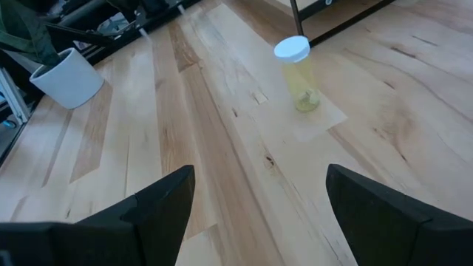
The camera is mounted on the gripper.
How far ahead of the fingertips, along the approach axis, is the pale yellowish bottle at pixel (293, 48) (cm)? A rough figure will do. 9 cm more.
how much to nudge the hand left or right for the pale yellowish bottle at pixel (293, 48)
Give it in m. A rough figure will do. My estimate is 0.03 m to the right.
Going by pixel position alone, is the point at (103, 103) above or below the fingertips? In the frame, the point at (103, 103) is above the fingertips.
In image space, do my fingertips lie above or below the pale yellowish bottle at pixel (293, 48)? The fingertips appear below the pale yellowish bottle at pixel (293, 48) in the picture.
